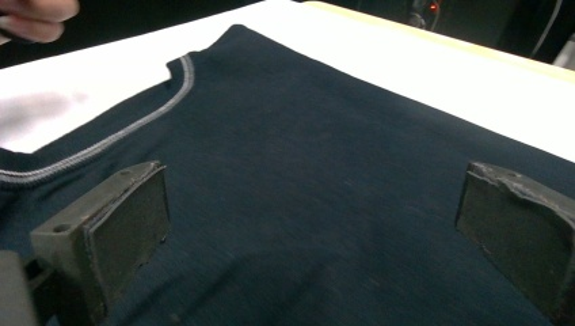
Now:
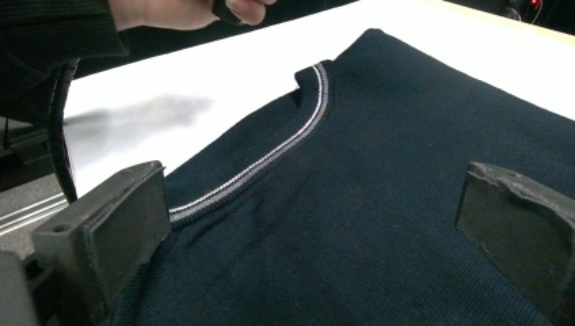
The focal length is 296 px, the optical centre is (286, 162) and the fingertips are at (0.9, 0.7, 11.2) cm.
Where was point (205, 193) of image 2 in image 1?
[62, 159]
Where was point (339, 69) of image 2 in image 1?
[203, 58]
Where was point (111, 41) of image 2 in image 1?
out of view
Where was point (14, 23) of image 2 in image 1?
out of view
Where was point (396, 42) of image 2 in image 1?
[255, 35]
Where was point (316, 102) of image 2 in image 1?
[181, 86]
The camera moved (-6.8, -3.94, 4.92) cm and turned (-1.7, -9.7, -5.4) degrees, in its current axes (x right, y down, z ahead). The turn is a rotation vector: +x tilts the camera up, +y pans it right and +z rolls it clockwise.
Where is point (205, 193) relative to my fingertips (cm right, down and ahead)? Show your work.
Match in image 1: (62, 159)
Lens distortion: small
With the camera's turn undone = (62, 159) rotated by (1.7, 9.7, 5.4) degrees = (134, 134)
Shift in x = 134 - 205 = -71 px
Pixels from centre = 134 - 286 = -152 px
Depth = (focal length * move right - pixels from centre * move ahead) / shift = (296 * (-6.8) - (-152) * 4.92) / (-71) = (-2012.8 - (-747.84)) / (-71) = -1264.96 / (-71) = 17.8 cm
Right of the camera = (x - centre x) * depth / focal length = (205 - 286) * 17.8 / 296 = -4.9 cm
Down from the camera = (y - centre y) * depth / focal length = (193 - 162) * 17.8 / 296 = 1.9 cm
Offset = (right, down, depth) - fingertips = (-4.9, 1.9, 17.8) - (0.9, 0.7, 11.2) = (-5.8, 1.2, 6.6) cm
Between the fingers? no
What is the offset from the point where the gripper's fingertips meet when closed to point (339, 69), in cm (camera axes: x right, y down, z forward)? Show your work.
Match in image 1: (203, 58)
Lens distortion: small
With the camera's turn undone = (203, 58) rotated by (1.7, 9.7, 5.4) degrees = (265, 46)
Shift in x = 265 - 339 = -74 px
Pixels from centre = 265 - 286 = -21 px
Depth = (focal length * move right - pixels from centre * move ahead) / shift = (296 * (-6.8) - (-21) * 4.92) / (-74) = (-2012.8 - (-103.32)) / (-74) = -1909.48 / (-74) = 25.8 cm
Right of the camera = (x - centre x) * depth / focal length = (339 - 286) * 25.8 / 296 = 4.6 cm
Down from the camera = (y - centre y) * depth / focal length = (69 - 162) * 25.8 / 296 = -8.1 cm
Offset = (right, down, depth) - fingertips = (4.6, -8.1, 25.8) - (0.9, 0.7, 11.2) = (3.7, -8.8, 14.6) cm
Between the fingers? no
